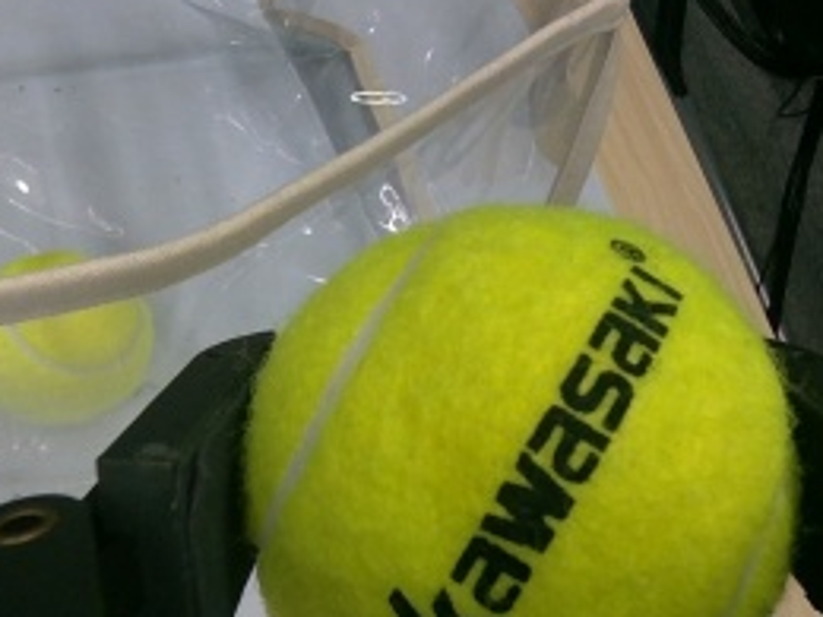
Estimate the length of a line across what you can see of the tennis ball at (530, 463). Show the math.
Real span ~ 5.8 cm
Endpoints: (248, 463), (792, 463)
Apparent span = 792 - 248 = 544 px
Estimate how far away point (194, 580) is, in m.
0.070
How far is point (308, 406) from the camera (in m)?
0.071
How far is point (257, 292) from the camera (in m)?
0.335
